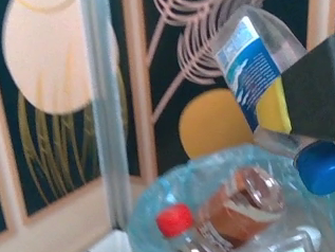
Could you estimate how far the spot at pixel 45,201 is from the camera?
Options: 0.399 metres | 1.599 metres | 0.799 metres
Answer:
0.799 metres
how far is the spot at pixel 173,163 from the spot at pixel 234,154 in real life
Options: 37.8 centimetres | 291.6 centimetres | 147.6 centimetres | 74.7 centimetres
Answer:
37.8 centimetres
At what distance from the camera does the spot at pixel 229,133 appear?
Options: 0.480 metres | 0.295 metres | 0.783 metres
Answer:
0.783 metres
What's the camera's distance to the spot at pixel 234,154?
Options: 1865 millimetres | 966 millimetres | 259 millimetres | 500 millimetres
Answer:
500 millimetres
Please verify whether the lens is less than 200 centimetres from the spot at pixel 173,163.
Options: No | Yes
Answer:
Yes
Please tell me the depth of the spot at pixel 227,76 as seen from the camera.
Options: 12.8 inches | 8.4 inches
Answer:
12.8 inches
